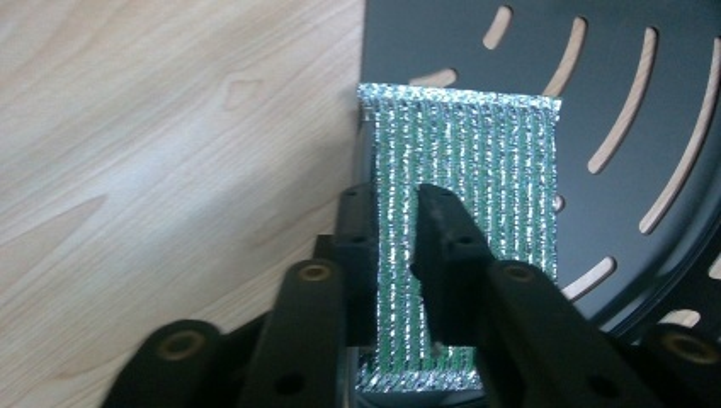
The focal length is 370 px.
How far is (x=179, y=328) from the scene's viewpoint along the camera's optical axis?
0.202 feet

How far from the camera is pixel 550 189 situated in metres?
0.154

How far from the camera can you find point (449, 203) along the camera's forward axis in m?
0.098

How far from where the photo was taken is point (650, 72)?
19.3 centimetres

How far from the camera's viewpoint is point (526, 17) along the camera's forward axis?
188mm

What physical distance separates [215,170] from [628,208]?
202 mm

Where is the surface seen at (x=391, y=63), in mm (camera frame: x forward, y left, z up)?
(177, -15, 68)

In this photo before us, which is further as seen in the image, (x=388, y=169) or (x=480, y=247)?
(x=388, y=169)

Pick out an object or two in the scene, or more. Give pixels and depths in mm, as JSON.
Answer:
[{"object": "tray", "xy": [425, 43], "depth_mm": 180}]

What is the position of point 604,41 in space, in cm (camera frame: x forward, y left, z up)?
(19.1, -12.8, 8.5)

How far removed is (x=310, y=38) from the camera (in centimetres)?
17.5

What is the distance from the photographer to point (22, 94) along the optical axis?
159 millimetres

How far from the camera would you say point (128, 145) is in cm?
16.2

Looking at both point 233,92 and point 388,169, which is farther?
point 233,92

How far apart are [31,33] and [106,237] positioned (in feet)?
0.314

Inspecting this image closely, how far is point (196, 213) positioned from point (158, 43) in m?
0.080

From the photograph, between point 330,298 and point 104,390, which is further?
point 104,390
